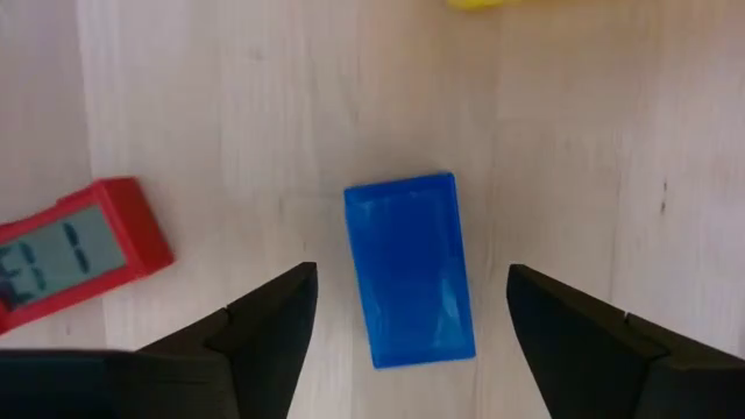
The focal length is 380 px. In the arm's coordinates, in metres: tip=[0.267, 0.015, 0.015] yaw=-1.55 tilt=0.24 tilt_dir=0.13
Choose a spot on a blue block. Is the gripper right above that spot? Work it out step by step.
Blue block: at (409, 270)
Going straight down, the gripper lands at: (408, 269)
Gap right in the image ≈ 0.000 m
Gap up in the image ≈ 0.000 m
Image right, in the arm's axes = (cos(yaw), sin(yaw)) = (cos(-1.55), sin(-1.55)) = (0.021, -1.000)
Image up, in the arm's axes = (-sin(yaw), cos(yaw)) = (1.000, 0.021)
Move = gap right · image right + gap up · image up = 0.000 · (0.021, -1.000) + 0.000 · (1.000, 0.021) = (0.000, 0.000) m
Goal = tip + move = (0.267, 0.015) + (0.000, 0.000) = (0.267, 0.015) m
Distance to move = √(0.000² + 0.000²) = 0.000 m
Lined up (within 0.02 m)? 0.000 < 0.02, so yes
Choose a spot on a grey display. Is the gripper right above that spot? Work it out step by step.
Grey display: at (71, 251)
Going straight down, the gripper lands at: (408, 269)
Gap right in the image ≈ -0.114 m
Gap up in the image ≈ 0.005 m
Image right, in the arm's axes = (cos(yaw), sin(yaw)) = (cos(-1.55), sin(-1.55)) = (0.021, -1.000)
Image up, in the arm's axes = (-sin(yaw), cos(yaw)) = (1.000, 0.021)
Move = gap right · image right + gap up · image up = -0.114 · (0.021, -1.000) + 0.005 · (1.000, 0.021) = (0.003, 0.114) m
Goal = tip + move = (0.267, 0.015) + (0.003, 0.114) = (0.270, 0.129) m
Distance to move = √(0.003² + 0.114²) = 0.114 m
Lined up (within 0.02 m)? 0.114 ≥ 0.02, so no
